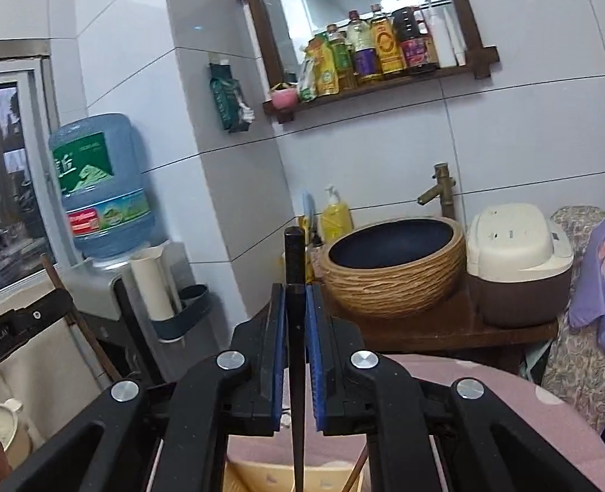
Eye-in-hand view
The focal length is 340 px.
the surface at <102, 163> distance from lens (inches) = 30
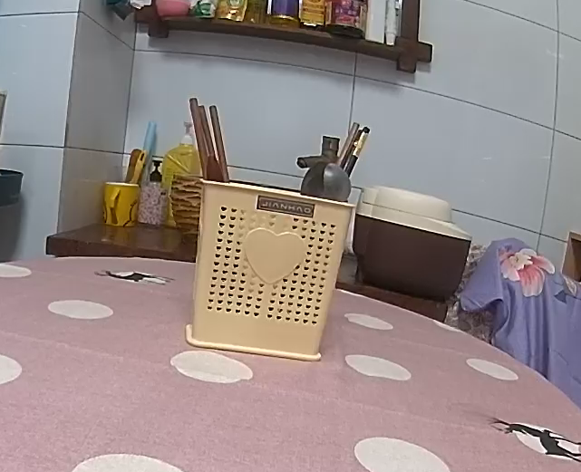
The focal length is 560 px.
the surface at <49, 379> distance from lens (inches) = 15
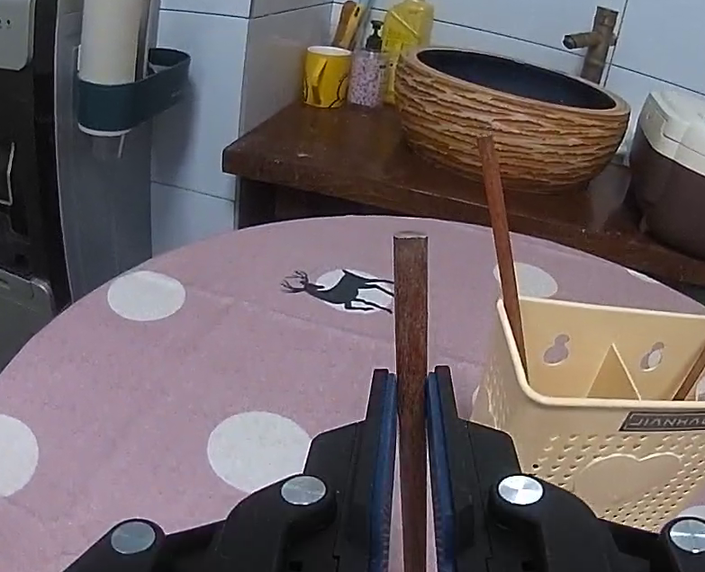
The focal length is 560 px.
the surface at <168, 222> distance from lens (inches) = 38
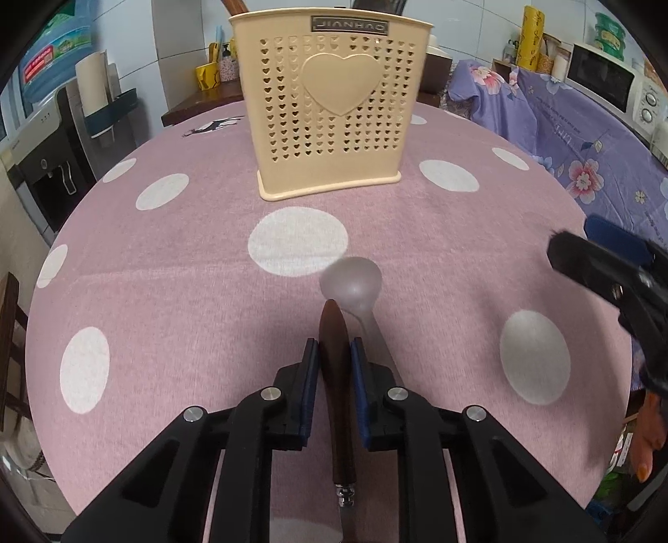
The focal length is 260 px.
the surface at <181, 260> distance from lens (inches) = 7
